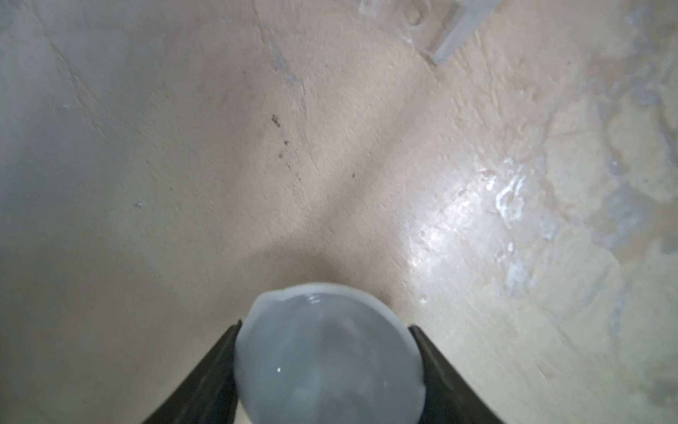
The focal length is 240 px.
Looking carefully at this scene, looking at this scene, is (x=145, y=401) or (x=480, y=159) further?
(x=145, y=401)

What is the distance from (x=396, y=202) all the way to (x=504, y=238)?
0.048 meters

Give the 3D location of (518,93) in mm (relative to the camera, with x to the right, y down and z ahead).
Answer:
(76, -41, 93)

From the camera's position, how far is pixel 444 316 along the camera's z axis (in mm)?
108

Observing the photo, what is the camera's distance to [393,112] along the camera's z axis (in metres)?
0.098

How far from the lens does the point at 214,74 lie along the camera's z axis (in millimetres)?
102

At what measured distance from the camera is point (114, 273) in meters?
0.120

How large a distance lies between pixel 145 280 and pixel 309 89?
118mm

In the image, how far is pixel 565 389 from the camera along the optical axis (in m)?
0.107

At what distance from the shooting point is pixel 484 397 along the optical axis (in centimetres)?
11.1

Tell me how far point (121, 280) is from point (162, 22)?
11.5cm

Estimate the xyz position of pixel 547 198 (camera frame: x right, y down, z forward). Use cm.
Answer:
(9.1, -0.2, 9.7)

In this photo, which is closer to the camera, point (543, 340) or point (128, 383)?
point (543, 340)

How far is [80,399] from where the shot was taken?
0.433ft

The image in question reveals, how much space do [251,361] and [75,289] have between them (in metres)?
0.109

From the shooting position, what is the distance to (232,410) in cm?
8.1
